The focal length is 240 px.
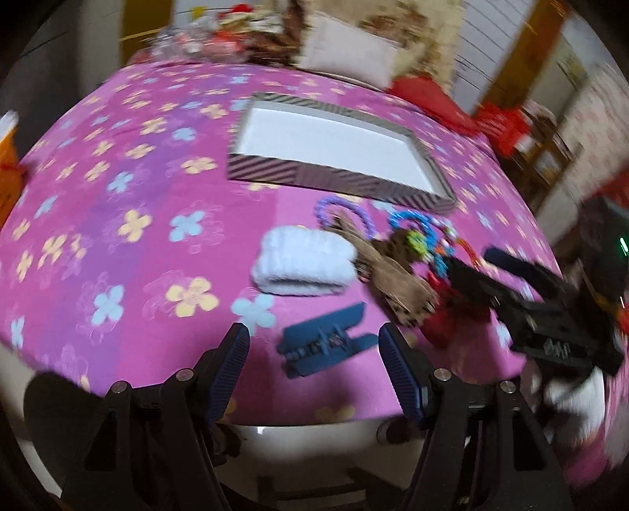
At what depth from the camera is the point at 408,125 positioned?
1.803 ft

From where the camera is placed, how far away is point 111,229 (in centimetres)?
18.7

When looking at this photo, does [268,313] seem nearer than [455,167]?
Yes

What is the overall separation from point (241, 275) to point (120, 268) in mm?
124

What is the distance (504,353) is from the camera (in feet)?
0.776

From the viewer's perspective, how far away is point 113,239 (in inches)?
7.24

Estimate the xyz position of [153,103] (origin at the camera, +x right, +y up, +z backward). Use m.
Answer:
(-0.333, 0.332, -0.334)

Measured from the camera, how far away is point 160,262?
0.189 meters

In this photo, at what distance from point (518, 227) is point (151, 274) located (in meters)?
0.726

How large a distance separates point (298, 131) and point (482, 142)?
849mm

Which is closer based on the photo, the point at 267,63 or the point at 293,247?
the point at 293,247

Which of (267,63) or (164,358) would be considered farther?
(267,63)

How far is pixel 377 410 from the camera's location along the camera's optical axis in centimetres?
17.3

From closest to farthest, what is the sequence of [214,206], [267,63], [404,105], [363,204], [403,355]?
[403,355] < [214,206] < [363,204] < [404,105] < [267,63]

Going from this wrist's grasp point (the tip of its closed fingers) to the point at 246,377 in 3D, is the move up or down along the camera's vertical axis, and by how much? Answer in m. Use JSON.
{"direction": "down", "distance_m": 0.051}

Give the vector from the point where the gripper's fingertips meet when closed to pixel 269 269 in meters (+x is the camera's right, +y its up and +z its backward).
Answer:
(-0.033, 0.031, -0.047)

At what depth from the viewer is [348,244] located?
20.8 centimetres

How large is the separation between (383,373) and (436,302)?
3.14 inches

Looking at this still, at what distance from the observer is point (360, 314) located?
0.526ft

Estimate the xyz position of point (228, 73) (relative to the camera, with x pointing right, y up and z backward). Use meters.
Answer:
(-0.239, 0.531, -0.487)

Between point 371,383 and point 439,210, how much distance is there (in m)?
0.270

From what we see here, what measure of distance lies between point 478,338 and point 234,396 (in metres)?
0.274

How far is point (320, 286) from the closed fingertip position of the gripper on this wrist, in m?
0.077

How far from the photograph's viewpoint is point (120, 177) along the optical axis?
0.223m

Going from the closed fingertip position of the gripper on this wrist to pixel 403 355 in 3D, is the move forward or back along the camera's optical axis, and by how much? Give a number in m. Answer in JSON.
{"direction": "back", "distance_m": 0.044}

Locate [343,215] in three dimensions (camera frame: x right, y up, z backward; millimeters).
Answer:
(33, 57, -277)

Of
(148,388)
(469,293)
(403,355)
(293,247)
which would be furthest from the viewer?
(293,247)
